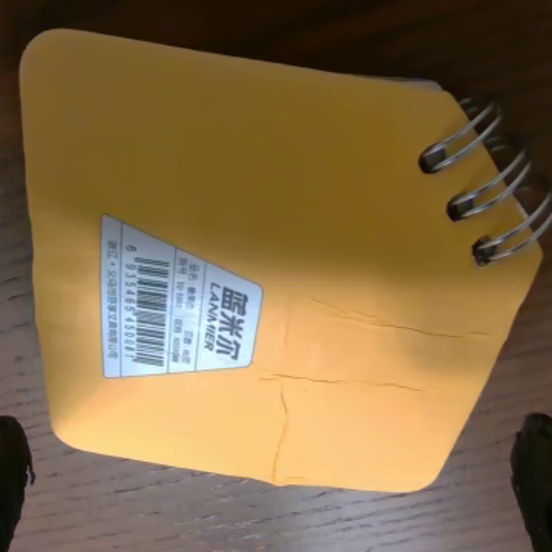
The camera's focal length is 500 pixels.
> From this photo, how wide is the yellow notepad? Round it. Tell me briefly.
The yellow notepad is roughly 8 cm across.
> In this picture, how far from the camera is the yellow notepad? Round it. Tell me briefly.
The yellow notepad is at a depth of 8 cm.
